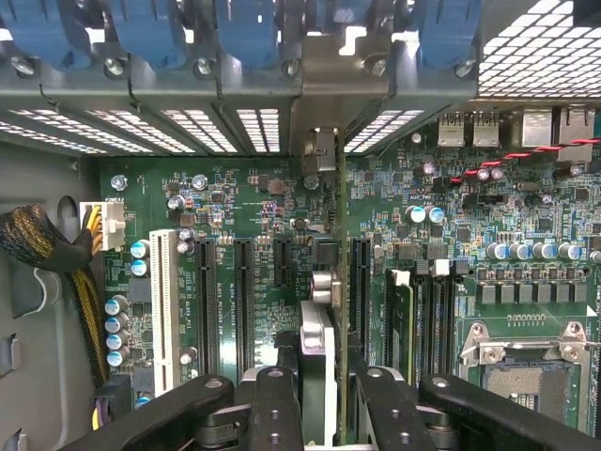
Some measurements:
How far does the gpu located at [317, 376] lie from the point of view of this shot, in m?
The distance from the camera to the gpu located at [317, 376] is 0.119 m.

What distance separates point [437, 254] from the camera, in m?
Point [437, 254] appears at a camera distance of 0.194 m.

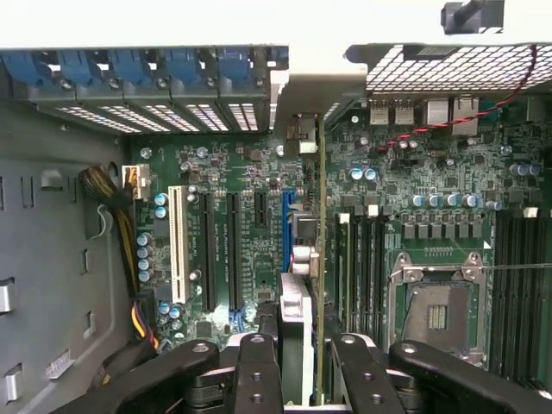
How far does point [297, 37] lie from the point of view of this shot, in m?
The distance from the camera to point [297, 37] is 0.100 m.

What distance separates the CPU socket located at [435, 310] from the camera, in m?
The CPU socket located at [435, 310] appears at a camera distance of 0.260 m.

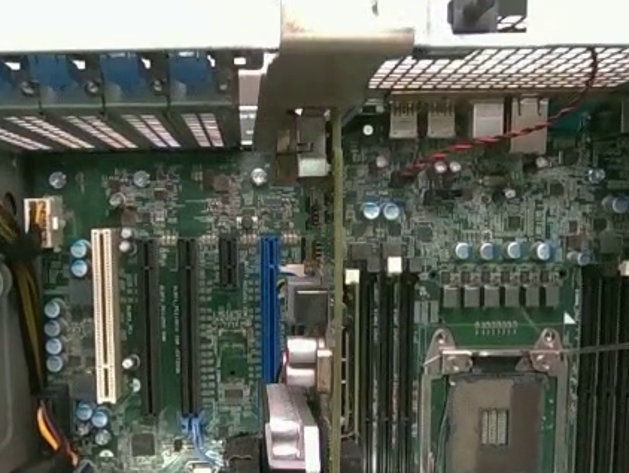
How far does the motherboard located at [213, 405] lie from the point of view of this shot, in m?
The distance from the camera to the motherboard located at [213, 405] is 0.289 m.

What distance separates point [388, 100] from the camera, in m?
Point [388, 100] appears at a camera distance of 0.275 m.

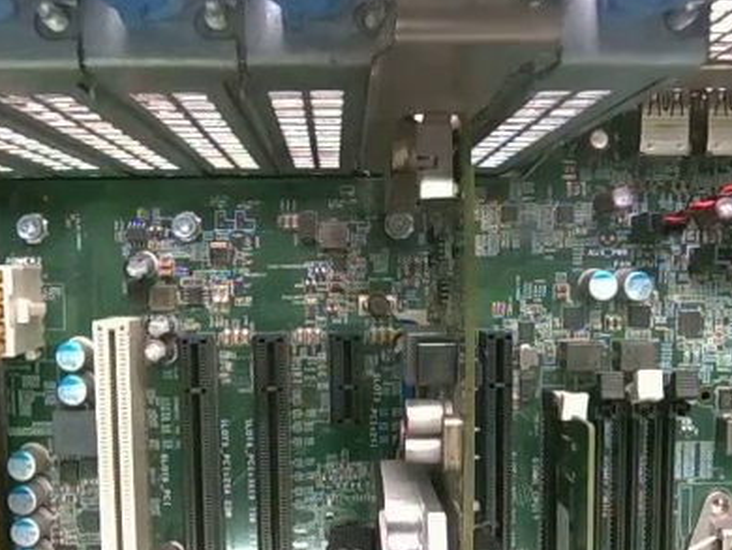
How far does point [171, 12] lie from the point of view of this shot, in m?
The distance from the camera to point [171, 12] is 0.093 m.

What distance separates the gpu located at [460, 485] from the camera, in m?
The gpu located at [460, 485] appears at a camera distance of 0.126 m.

